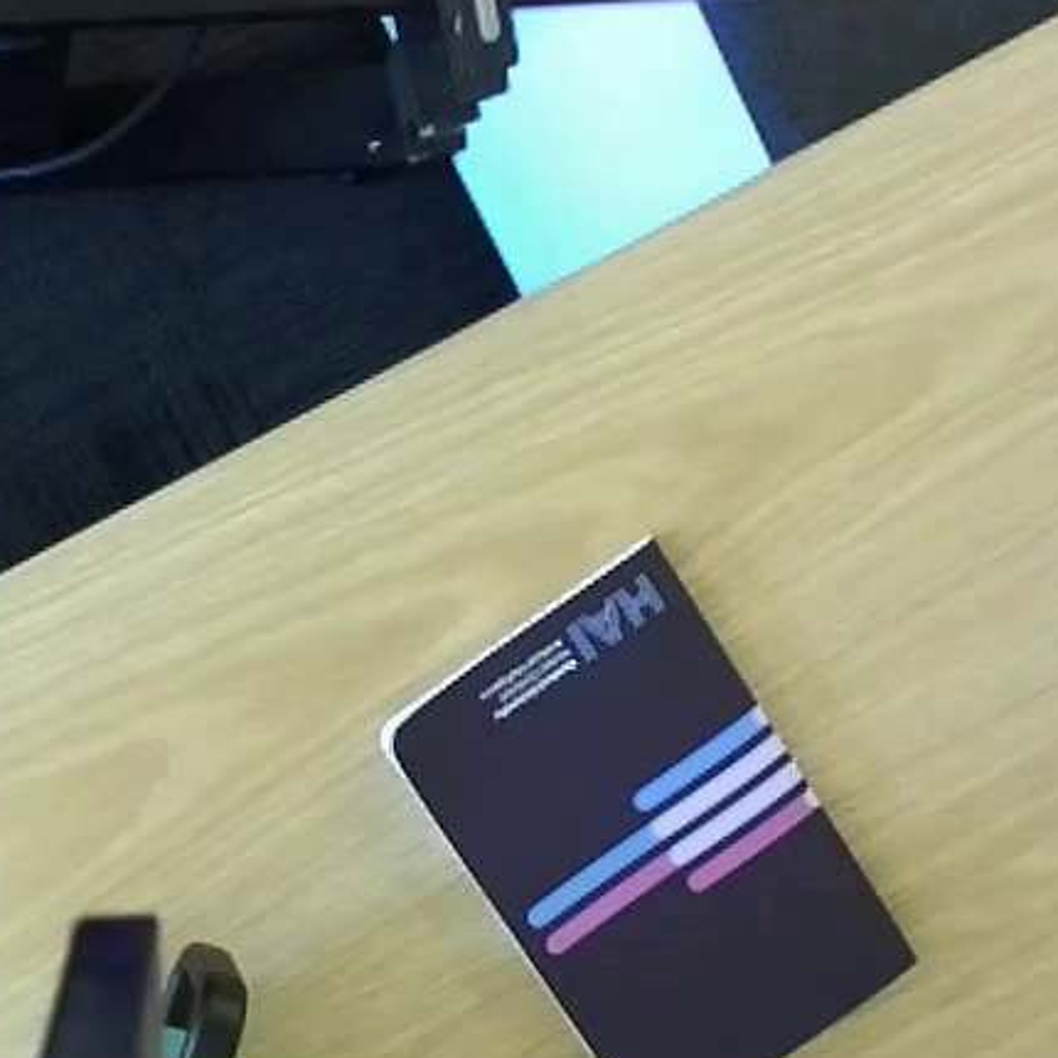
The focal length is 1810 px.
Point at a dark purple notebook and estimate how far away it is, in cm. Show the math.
Location: (604, 773)
Opposite edges: (513, 636), (793, 1050)
Span in the image = √((793 − 513)² + (1050 − 636)²) = 500 px
Physical span ≈ 20.6 cm
Distance from the camera = focal length × physical span / span in the image = 1810 × 20.6 / 500 = 74.6 cm
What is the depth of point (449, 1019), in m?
0.72
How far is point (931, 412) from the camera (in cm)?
70.6
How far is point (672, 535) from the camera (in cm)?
70.0
